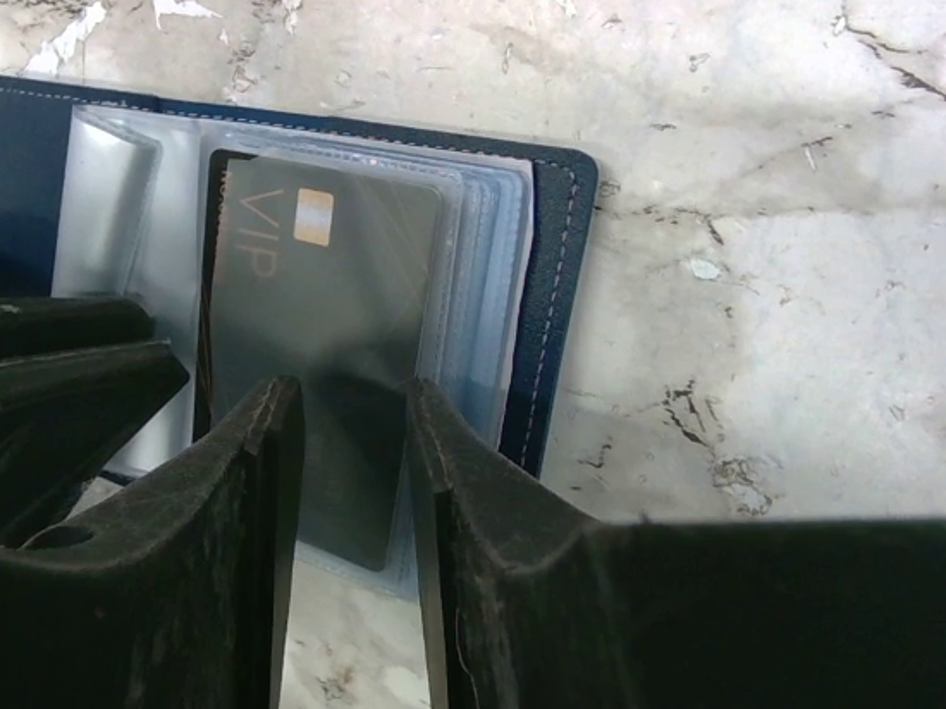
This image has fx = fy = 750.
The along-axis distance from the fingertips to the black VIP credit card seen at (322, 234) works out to 34 millimeters.
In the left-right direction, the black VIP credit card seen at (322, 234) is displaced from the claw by 7 millimeters left.
